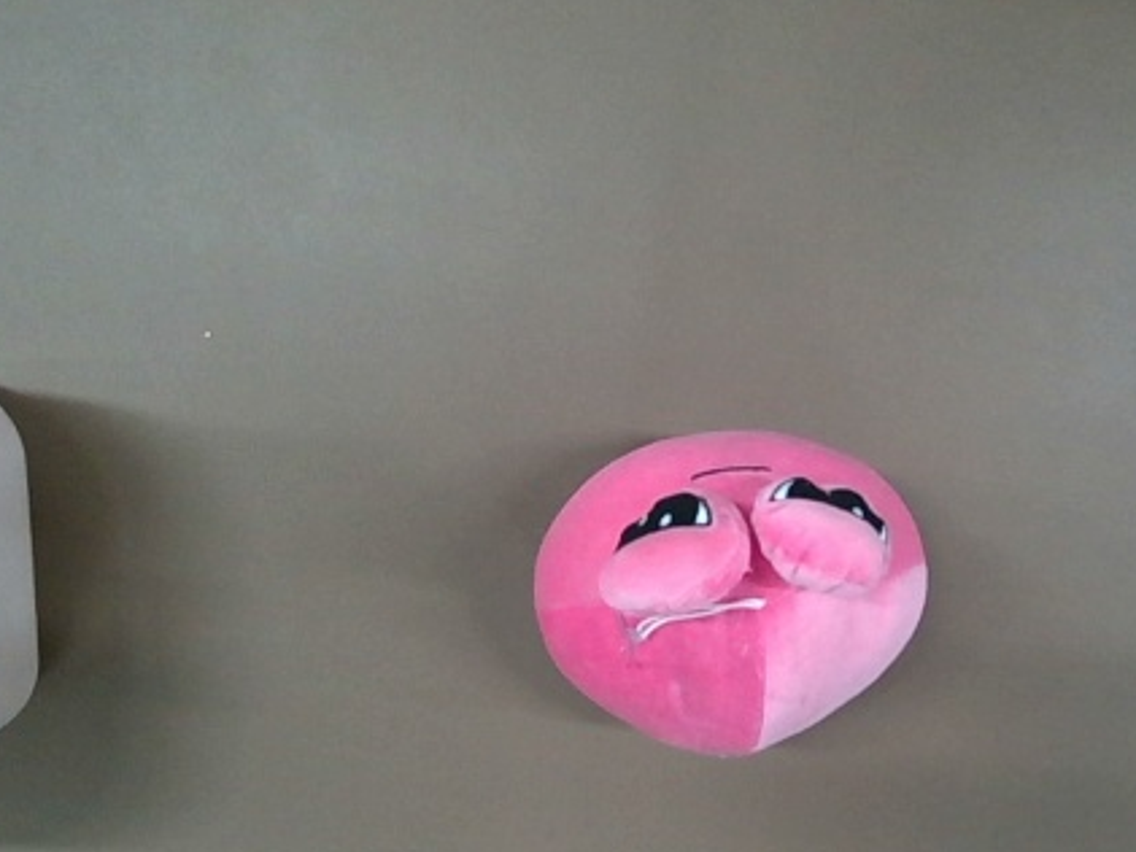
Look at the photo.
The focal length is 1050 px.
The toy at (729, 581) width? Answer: 0.175 metres.
